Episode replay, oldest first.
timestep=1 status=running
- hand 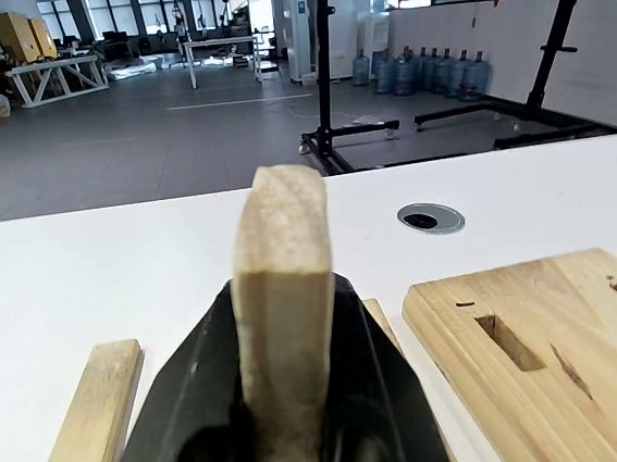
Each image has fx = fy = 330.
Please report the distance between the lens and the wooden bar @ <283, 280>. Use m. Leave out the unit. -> 0.051
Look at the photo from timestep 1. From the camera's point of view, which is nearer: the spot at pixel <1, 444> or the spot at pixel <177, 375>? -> spot at pixel <177, 375>
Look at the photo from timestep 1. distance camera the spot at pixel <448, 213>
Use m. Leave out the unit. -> 0.312
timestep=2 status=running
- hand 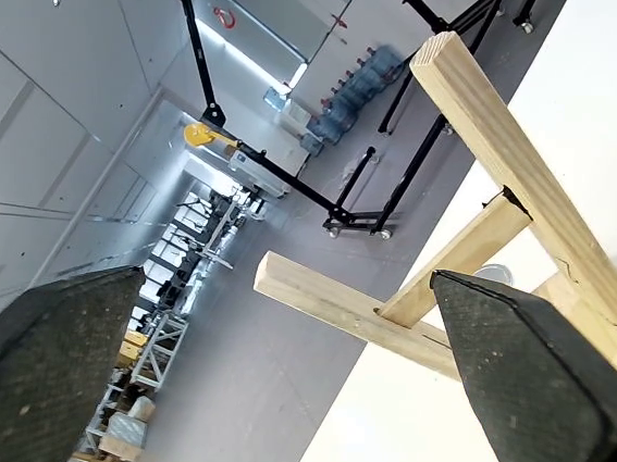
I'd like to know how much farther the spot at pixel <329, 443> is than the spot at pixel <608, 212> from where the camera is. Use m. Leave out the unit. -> 0.119
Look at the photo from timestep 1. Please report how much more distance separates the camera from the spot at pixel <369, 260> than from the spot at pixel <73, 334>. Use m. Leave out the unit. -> 0.061
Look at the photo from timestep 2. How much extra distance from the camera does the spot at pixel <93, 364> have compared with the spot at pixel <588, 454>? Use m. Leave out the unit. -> 0.024
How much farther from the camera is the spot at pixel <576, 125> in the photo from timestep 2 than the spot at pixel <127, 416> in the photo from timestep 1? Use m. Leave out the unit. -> 0.237
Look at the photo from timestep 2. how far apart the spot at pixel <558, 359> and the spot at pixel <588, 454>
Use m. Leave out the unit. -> 0.014
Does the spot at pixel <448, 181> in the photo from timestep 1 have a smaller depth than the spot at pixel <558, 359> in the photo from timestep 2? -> Nope
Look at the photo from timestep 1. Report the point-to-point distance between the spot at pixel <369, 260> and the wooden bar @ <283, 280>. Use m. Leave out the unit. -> 0.209
